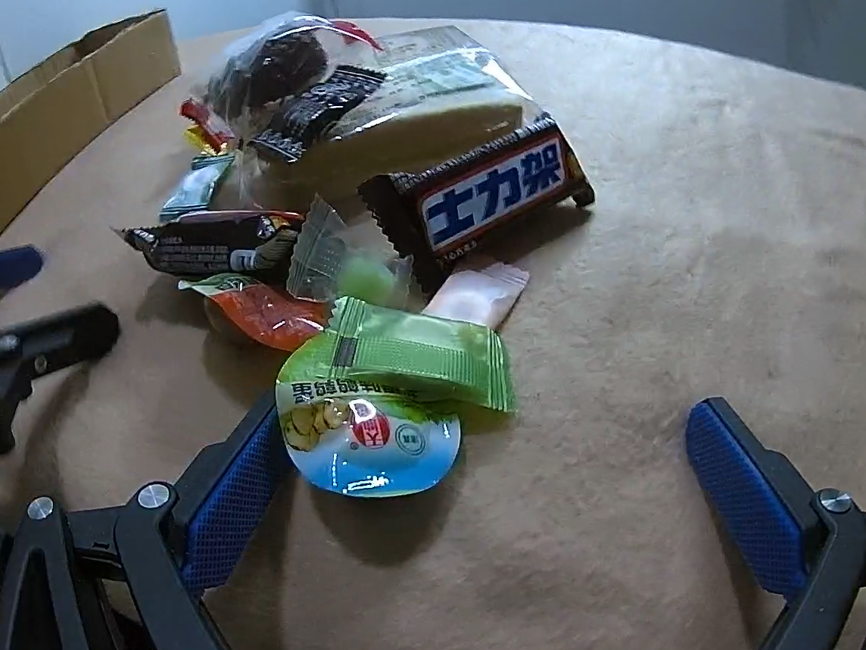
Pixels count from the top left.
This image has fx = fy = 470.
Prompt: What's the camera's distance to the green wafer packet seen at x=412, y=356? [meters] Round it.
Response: 0.10 metres

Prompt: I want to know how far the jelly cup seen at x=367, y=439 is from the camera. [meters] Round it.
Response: 0.09 metres

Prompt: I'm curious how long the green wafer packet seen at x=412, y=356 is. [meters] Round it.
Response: 0.05 metres

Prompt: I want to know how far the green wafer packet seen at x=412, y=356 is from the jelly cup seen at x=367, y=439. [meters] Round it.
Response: 0.02 metres

